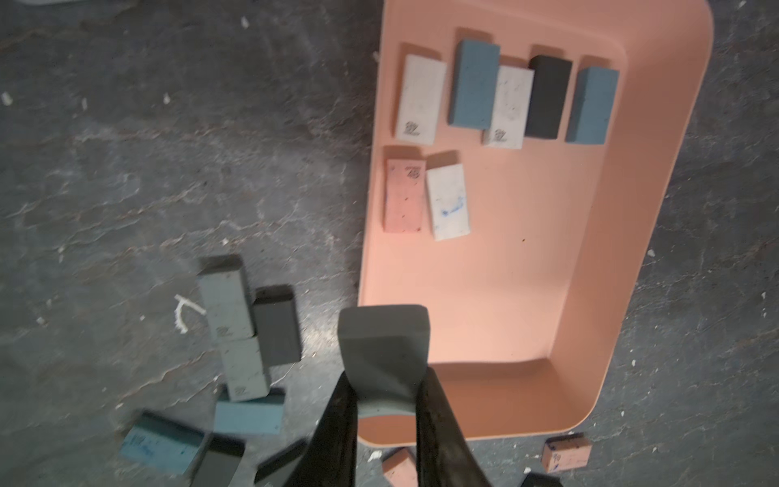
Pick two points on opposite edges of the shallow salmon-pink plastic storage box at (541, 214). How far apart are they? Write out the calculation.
Physical span ≈ 18.0 cm
Edges: (369, 200), (653, 224)
Apparent span = sqrt((653 - 369)^2 + (224 - 200)^2) = 285 px
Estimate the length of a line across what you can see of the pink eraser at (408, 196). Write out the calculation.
Physical span ≈ 2.4 cm
Edges: (386, 195), (424, 197)
Apparent span = sqrt((424 - 386)^2 + (197 - 195)^2) = 38 px
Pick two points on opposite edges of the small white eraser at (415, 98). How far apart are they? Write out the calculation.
Physical span ≈ 2.5 cm
Edges: (400, 96), (440, 103)
Apparent span = sqrt((440 - 400)^2 + (103 - 96)^2) = 41 px
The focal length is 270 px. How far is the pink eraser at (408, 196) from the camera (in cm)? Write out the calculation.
Distance from the camera = focal length * physical span / apparent span = 270 * 2.4 / 38 = 17.1 cm
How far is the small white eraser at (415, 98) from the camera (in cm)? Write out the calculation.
Distance from the camera = focal length * physical span / apparent span = 270 * 2.5 / 41 = 16.5 cm
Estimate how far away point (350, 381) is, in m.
0.082
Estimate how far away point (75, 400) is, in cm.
17.6
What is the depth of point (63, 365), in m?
0.169
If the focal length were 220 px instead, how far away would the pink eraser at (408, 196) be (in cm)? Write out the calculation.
Distance from the camera = focal length * physical span / apparent span = 220 * 2.4 / 38 = 13.9 cm
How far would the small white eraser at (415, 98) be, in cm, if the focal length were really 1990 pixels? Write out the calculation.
Distance from the camera = focal length * physical span / apparent span = 1990 * 2.5 / 41 = 121.3 cm
